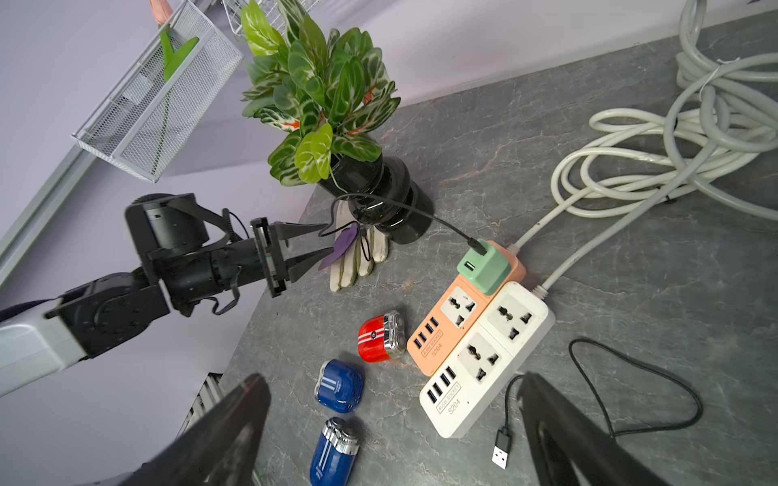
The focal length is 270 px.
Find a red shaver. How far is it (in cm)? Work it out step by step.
Location: (372, 340)
Edge pixels: (358, 348), (405, 328)
Size in the image = √((405 - 358)² + (348 - 328)²) = 51 px
True size ≈ 7.1 cm
Distance = focal length × true size / size in the image = 270 × 7.1 / 51 = 37.6 cm
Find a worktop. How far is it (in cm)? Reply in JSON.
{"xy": [547, 147], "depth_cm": 36.2}
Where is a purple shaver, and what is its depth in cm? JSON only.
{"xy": [345, 248], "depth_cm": 51.6}
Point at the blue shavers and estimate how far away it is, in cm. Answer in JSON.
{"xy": [338, 385], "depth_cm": 36.5}
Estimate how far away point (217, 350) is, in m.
0.66
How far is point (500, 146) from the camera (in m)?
0.41
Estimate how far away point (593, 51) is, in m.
0.39
